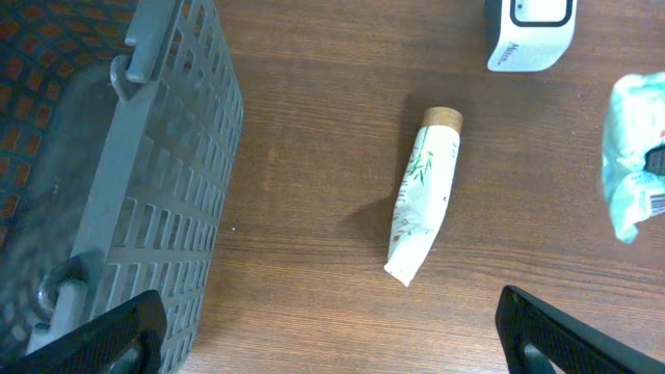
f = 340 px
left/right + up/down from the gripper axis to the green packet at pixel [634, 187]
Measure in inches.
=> You'd move 9.3 inches to the right and 1.7 inches down.
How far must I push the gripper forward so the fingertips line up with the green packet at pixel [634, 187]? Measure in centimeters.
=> 16.6 centimeters along the approach axis.
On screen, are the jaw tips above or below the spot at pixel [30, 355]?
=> The jaw tips appear above the spot at pixel [30, 355] in the 2D image.
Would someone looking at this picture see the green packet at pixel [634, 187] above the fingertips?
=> Yes.
